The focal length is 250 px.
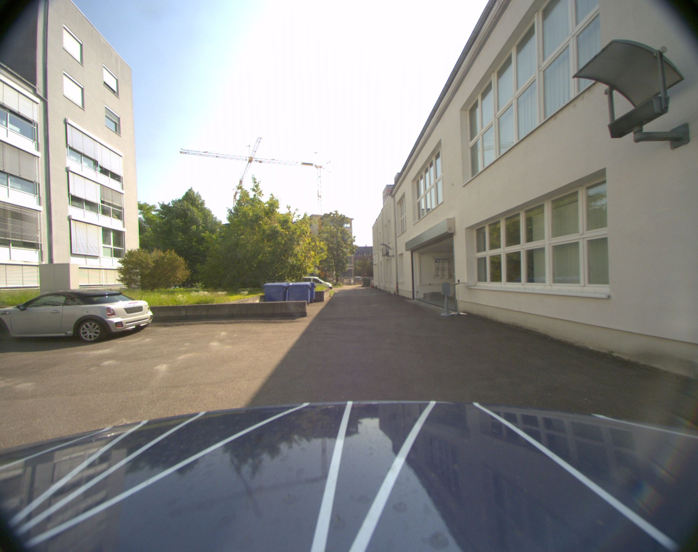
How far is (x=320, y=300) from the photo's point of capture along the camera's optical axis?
16.3 metres

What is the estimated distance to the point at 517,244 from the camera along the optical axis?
9.64 metres

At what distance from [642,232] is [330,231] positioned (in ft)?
161

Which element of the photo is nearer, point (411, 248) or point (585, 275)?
point (585, 275)

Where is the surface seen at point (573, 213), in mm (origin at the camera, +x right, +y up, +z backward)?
(4805, 1396, -5284)

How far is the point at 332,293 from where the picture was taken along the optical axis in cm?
2571

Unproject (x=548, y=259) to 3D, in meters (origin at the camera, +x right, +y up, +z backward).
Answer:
(4.48, 0.44, -5.54)

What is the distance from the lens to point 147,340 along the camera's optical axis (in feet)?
23.5

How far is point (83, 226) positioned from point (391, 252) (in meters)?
22.4

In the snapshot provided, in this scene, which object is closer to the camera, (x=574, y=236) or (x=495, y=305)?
(x=574, y=236)

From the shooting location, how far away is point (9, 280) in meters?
12.4

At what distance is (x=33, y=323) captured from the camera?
633 centimetres

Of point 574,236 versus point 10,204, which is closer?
point 574,236

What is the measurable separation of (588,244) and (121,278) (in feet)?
79.1

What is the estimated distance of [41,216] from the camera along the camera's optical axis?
13934 millimetres

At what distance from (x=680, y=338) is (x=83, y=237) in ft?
85.2

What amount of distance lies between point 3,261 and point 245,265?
1117 centimetres

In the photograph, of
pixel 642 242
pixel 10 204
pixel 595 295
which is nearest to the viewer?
pixel 642 242

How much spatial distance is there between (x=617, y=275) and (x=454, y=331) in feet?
11.9

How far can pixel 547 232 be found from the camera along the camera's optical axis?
5568 mm

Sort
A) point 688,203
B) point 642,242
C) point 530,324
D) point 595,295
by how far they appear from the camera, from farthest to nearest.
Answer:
point 530,324, point 595,295, point 642,242, point 688,203

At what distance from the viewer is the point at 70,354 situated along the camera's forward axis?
19.8 ft

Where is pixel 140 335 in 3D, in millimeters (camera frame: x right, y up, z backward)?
(-6662, -1815, -7785)
